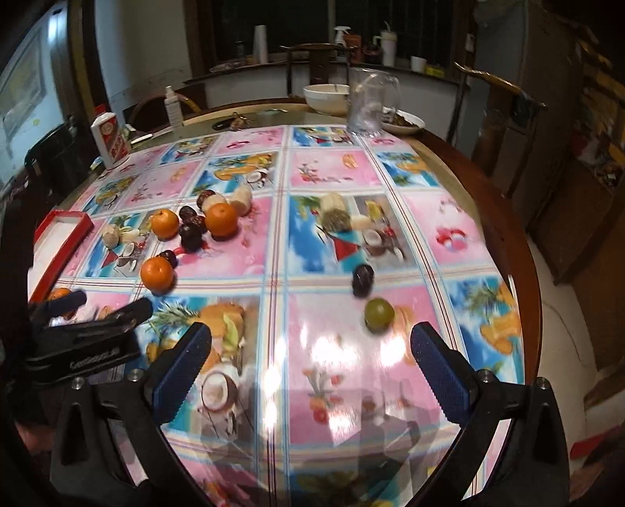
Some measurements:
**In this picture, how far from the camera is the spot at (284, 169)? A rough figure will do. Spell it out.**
thirty-five centimetres

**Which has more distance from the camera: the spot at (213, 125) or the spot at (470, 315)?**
the spot at (213, 125)

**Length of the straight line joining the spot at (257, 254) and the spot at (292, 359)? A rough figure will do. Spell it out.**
eleven centimetres

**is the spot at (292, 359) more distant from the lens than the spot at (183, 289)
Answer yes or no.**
no

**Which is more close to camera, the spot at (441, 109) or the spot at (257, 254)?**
the spot at (257, 254)

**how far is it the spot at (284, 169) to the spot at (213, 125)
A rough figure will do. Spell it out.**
thirty-three centimetres

